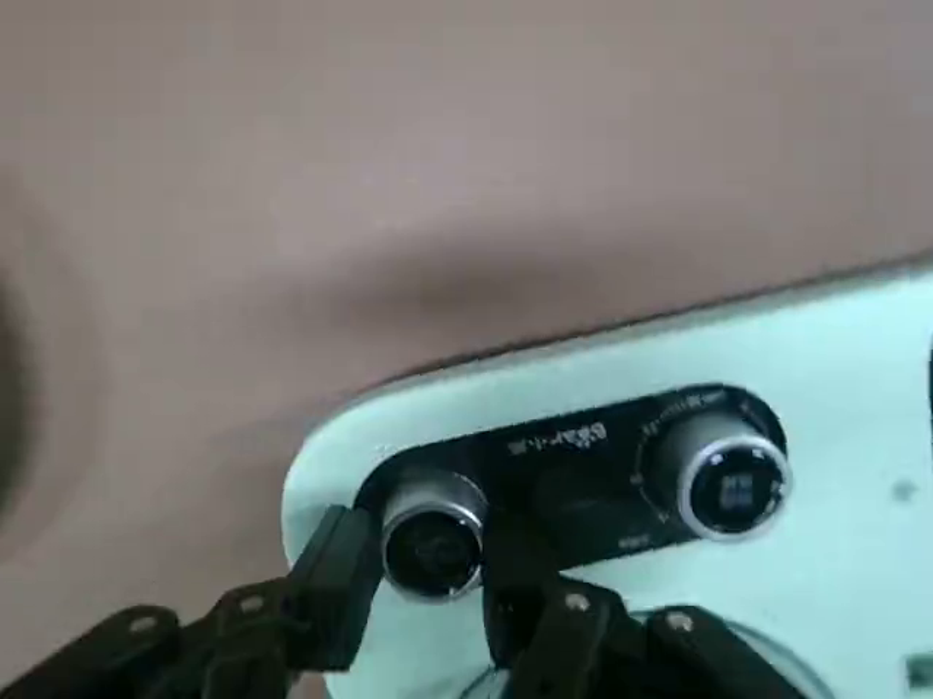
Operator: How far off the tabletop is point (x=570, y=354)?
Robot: It's 4.8 cm up.
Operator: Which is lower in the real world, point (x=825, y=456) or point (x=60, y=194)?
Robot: Point (x=60, y=194) is lower.
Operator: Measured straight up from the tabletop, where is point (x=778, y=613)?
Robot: Its height is 4.9 cm.
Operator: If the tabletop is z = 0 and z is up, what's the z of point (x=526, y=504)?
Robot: It's 5.0 cm up.
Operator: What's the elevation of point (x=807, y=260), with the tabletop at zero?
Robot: It's 0.0 cm up.
